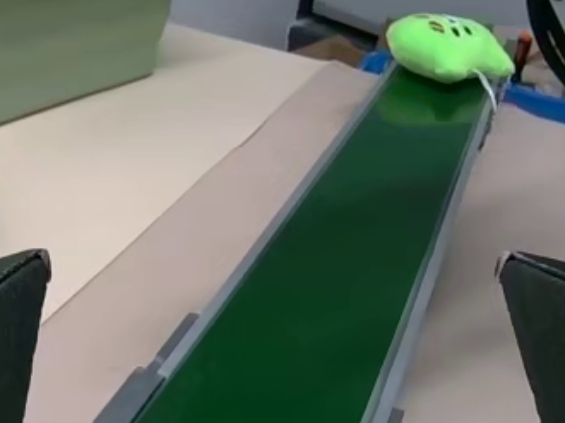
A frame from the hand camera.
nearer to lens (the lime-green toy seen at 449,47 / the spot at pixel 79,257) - The spot at pixel 79,257
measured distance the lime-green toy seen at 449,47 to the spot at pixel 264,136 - 18.3cm
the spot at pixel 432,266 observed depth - 36.8cm
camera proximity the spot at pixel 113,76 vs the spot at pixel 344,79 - The spot at pixel 113,76
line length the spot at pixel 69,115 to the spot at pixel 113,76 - 6.2cm
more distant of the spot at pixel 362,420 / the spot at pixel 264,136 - The spot at pixel 264,136
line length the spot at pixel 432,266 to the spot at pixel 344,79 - 42.5cm
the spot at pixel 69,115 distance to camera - 60.9cm
